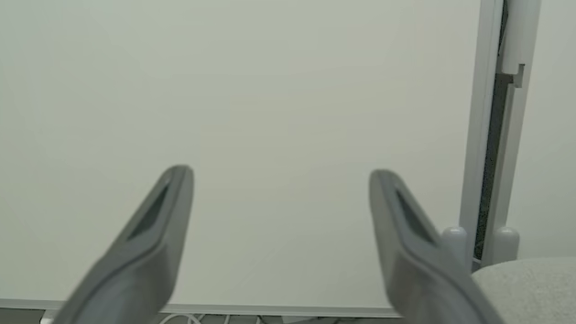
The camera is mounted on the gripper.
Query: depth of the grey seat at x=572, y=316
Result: The grey seat at x=572, y=316 sits about 362 mm away.
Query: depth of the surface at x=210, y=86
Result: The surface at x=210, y=86 sits about 678 mm away.
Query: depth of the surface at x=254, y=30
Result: The surface at x=254, y=30 sits about 644 mm away.
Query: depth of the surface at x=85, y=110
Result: The surface at x=85, y=110 sits about 706 mm away.
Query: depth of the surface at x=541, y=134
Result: The surface at x=541, y=134 sits about 666 mm away.
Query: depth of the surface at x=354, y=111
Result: The surface at x=354, y=111 sits about 676 mm away.
